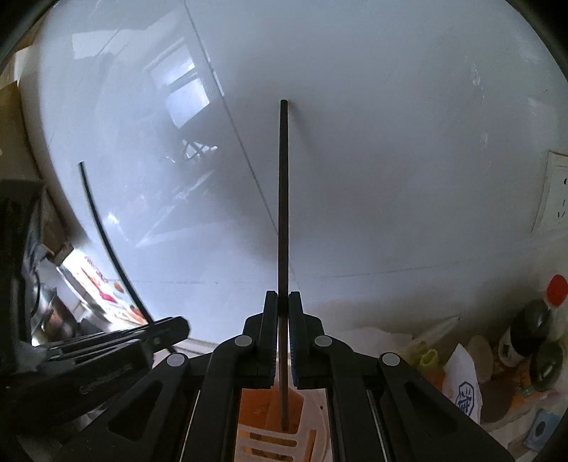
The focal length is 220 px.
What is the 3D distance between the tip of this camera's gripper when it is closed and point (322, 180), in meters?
0.087

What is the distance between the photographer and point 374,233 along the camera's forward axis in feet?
0.555

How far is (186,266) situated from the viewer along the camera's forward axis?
0.260 metres

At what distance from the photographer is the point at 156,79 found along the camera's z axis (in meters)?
0.126

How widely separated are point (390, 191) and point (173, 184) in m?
0.191

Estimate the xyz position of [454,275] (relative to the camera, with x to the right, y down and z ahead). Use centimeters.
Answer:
(17.9, 3.9, 17.0)

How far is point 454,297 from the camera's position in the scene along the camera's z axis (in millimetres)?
185

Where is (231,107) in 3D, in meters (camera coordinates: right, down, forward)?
(-0.036, -0.095, 0.136)

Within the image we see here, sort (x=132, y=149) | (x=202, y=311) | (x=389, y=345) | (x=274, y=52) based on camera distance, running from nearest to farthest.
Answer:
(x=274, y=52) < (x=132, y=149) < (x=389, y=345) < (x=202, y=311)

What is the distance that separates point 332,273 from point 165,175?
0.189 metres

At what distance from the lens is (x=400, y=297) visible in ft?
0.669

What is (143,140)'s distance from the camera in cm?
16.5

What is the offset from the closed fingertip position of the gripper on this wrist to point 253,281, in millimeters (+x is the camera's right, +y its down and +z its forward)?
(-33, 13, 113)

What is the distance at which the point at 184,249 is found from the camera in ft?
0.790

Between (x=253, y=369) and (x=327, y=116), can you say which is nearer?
(x=253, y=369)

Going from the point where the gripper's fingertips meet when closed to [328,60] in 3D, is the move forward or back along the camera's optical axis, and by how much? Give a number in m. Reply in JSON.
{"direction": "back", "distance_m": 0.028}

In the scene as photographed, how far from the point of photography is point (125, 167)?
7.45 inches

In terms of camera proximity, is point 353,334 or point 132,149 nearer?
point 132,149

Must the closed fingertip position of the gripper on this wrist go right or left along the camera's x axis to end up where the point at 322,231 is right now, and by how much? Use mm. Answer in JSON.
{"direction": "right", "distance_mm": 33}

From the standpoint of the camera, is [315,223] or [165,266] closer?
[315,223]

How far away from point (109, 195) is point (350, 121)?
298 millimetres

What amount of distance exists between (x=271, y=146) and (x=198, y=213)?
0.101 meters

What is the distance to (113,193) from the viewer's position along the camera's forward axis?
0.218 m

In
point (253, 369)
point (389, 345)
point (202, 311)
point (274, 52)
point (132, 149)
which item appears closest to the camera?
point (253, 369)

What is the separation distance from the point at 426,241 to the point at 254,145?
16.3 centimetres

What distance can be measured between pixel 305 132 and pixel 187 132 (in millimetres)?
97

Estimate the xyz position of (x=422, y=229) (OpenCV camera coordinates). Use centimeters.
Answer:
(11.7, -0.7, 15.5)
